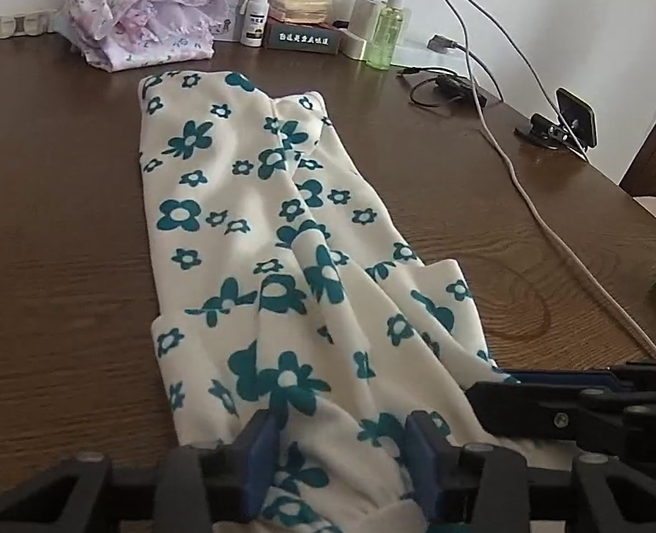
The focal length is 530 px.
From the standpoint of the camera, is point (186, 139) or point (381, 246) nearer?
point (381, 246)

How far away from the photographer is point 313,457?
0.148m

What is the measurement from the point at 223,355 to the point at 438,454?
100mm

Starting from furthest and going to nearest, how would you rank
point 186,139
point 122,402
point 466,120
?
1. point 466,120
2. point 186,139
3. point 122,402

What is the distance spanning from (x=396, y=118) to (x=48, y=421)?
45.0 cm

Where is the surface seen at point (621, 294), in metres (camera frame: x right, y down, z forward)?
(0.222, 0.018, 0.353)

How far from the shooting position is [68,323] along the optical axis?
215 millimetres

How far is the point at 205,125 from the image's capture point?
0.326 meters

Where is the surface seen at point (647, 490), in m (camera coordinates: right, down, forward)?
(0.058, 0.040, 0.076)

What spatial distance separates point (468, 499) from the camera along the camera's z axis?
0.317ft

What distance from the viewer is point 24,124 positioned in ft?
1.174

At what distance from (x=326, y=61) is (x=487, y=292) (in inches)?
18.14

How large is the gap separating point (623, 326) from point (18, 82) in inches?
22.07

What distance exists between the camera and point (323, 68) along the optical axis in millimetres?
624

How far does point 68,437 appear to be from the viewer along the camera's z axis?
17.2 centimetres

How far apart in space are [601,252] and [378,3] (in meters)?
0.461

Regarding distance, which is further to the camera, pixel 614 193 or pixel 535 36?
pixel 535 36

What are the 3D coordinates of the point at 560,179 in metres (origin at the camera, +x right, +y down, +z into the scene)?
(0.244, -0.095, 0.512)

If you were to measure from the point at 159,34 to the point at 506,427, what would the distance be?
511 mm

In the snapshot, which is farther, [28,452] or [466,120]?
[466,120]

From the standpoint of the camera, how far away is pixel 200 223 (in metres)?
0.271

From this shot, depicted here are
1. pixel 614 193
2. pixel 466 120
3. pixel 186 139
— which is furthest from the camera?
pixel 466 120

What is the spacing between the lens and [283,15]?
0.662 m
